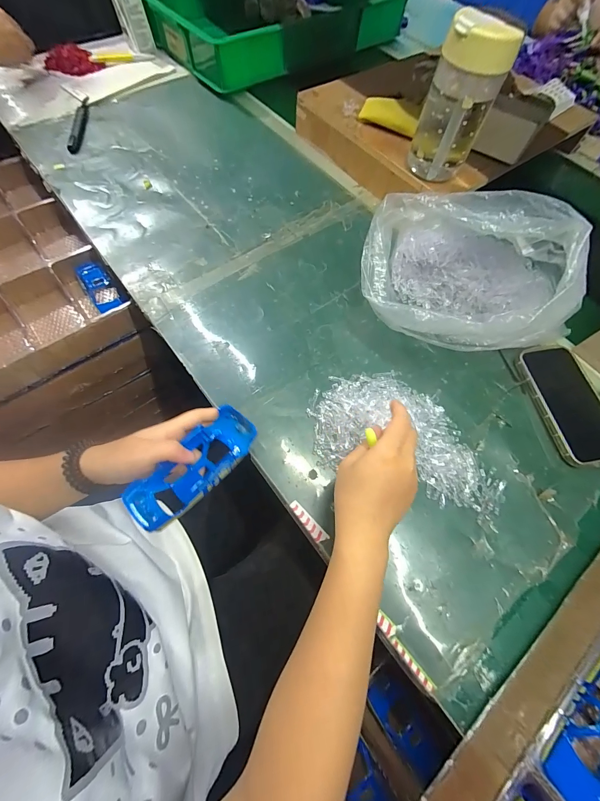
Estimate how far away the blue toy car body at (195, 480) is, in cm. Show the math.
Endpoints: (133, 519), (248, 420)
Real size ≈ 15.0 cm
Apparent size = √((248 - 133)² + (519 - 420)²) = 152 px
Focal length ≈ 310 px
Depth = focal length × real size / apparent size = 310 × 15.0 / 152 = 30.6 cm
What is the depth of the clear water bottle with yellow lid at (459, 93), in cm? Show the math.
Endpoints: (492, 15), (424, 180)
Real size ≈ 23.4 cm
Apparent size = √((492 - 424)² + (180 - 15)²) = 178 px
Depth = focal length × real size / apparent size = 310 × 23.4 / 178 = 40.8 cm
